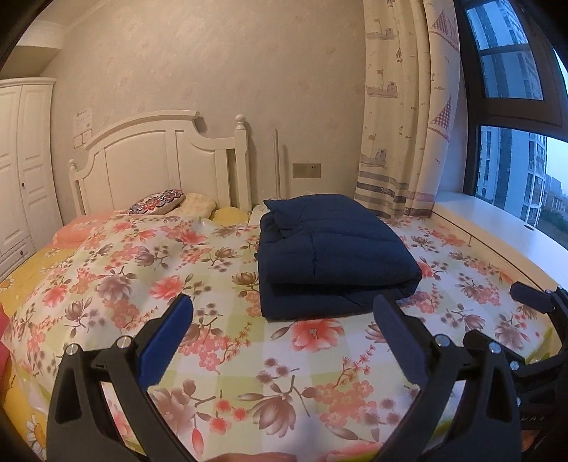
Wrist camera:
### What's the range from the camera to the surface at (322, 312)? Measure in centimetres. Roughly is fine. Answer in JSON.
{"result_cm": 31}

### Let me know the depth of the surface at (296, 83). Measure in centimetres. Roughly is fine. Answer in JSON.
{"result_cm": 105}

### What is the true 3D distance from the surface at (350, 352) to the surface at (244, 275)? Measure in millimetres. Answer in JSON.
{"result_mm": 253}

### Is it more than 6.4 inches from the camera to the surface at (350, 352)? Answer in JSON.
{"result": true}

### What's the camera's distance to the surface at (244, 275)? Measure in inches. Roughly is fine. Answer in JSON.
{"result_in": 17}

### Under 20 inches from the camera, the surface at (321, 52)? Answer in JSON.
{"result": false}

